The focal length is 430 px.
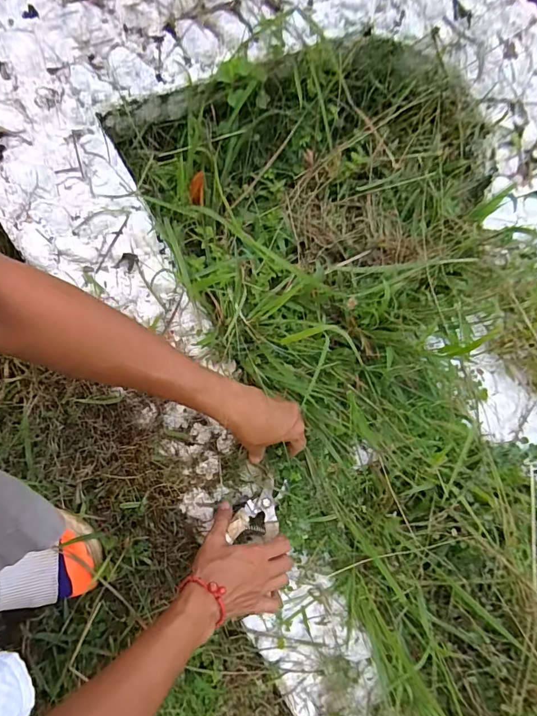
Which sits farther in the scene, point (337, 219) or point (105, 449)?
point (337, 219)

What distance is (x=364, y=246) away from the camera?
64.0 centimetres

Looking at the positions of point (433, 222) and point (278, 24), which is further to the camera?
point (433, 222)

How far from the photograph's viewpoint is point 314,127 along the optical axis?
0.637 m

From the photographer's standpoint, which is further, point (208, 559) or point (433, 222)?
point (433, 222)

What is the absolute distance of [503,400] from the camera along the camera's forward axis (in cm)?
67.7

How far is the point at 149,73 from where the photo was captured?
520 mm

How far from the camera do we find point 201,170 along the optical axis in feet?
1.827

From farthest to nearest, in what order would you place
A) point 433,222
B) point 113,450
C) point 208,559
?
point 433,222 → point 113,450 → point 208,559

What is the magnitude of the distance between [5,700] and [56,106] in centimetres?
53.3

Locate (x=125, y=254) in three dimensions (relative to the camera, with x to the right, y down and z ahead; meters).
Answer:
(-0.166, -0.109, 0.491)

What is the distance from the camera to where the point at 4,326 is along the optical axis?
0.279 metres

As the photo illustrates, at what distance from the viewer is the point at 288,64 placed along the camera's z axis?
1.988ft

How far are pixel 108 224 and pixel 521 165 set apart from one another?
56.0cm

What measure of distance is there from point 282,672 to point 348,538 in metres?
0.200

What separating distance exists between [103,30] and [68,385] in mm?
383

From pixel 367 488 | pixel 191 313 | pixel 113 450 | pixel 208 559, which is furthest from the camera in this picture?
pixel 367 488

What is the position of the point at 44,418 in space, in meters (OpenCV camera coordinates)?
(-0.249, 0.071, 0.442)

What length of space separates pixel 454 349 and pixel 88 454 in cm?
41.0

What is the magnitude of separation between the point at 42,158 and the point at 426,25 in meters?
0.502

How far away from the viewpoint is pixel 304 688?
543 millimetres

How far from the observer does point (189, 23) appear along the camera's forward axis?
544mm

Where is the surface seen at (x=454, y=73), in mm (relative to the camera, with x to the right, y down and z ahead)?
(224, -347, 658)
